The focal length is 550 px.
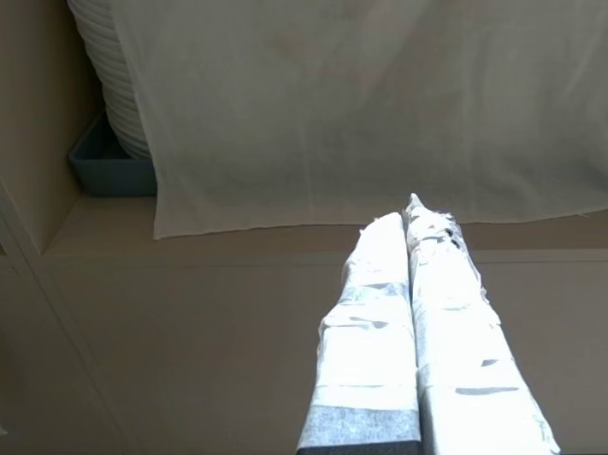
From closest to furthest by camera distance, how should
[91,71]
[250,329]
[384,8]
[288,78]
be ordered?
1. [384,8]
2. [288,78]
3. [250,329]
4. [91,71]

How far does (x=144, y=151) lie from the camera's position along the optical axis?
0.537 meters

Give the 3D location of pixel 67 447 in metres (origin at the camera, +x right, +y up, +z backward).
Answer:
(-0.288, -0.271, -0.689)

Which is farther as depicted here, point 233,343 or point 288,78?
point 233,343

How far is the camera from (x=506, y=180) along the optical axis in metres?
0.480

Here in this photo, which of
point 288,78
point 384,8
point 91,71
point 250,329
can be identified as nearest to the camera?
point 384,8

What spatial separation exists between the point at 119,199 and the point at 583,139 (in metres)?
0.432

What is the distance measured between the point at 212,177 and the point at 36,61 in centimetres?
17.3

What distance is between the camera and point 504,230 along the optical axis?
47.0cm

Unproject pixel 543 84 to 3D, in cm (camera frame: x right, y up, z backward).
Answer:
(19.8, 11.9, -44.2)

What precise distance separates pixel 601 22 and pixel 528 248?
0.189m

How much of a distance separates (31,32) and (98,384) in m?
0.349

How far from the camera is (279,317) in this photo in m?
0.519

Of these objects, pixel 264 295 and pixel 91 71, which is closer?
pixel 264 295

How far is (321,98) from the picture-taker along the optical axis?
47.7 centimetres

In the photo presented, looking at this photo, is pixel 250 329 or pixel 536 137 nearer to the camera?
pixel 536 137

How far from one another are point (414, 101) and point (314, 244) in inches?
5.89

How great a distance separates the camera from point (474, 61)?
44.1cm

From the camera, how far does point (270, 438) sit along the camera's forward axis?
2.126 ft

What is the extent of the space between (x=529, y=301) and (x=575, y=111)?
0.565 ft

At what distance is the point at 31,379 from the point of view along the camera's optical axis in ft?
1.981

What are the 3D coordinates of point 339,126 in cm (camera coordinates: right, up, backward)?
(3.3, 8.8, -48.9)

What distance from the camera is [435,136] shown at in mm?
475
